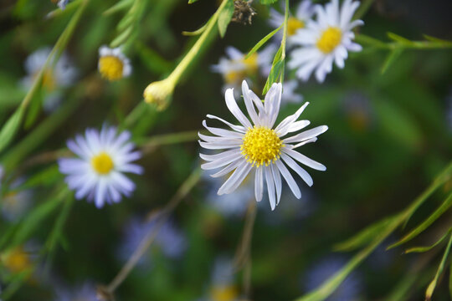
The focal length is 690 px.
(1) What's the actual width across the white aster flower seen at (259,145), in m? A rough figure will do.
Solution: About 0.03 m.
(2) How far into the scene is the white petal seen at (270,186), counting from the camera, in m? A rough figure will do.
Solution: Roughly 0.15 m from the viewpoint.
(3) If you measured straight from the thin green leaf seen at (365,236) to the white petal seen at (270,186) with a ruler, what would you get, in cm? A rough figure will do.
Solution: Somewhere around 4 cm.
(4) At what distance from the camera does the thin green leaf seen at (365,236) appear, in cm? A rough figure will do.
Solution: Its depth is about 17 cm.
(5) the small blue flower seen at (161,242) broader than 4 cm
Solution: No
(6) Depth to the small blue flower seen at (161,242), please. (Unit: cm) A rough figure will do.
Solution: I'd say 26 cm.
